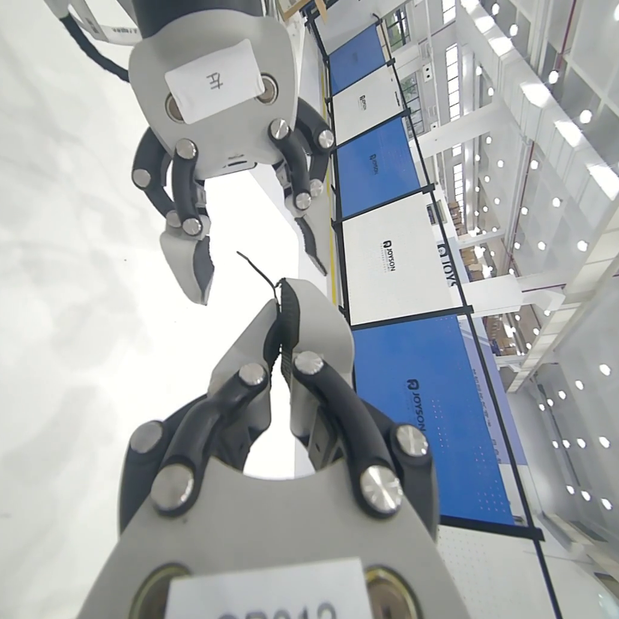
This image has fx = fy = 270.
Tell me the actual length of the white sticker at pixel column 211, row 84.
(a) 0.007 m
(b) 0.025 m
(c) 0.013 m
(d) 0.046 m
d
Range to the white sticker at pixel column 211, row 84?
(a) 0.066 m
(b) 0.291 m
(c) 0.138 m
c
